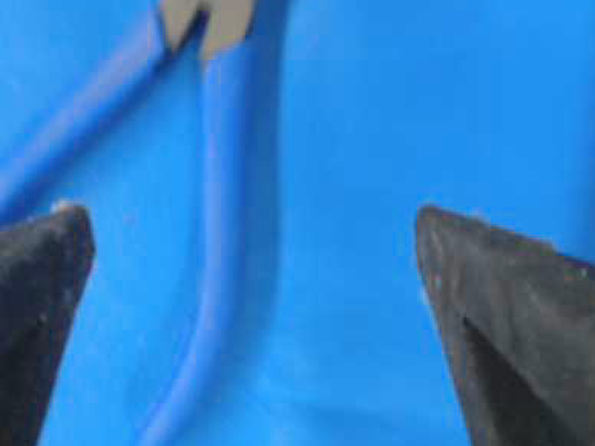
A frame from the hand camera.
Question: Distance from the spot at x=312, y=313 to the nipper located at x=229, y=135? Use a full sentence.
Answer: In the real scene, the nipper located at x=229, y=135 and the spot at x=312, y=313 are separated by 4.2 cm, point to point.

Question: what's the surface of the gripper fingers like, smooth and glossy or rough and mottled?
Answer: rough and mottled

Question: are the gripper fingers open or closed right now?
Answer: open

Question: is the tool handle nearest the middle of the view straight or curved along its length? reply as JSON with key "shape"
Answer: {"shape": "curved"}

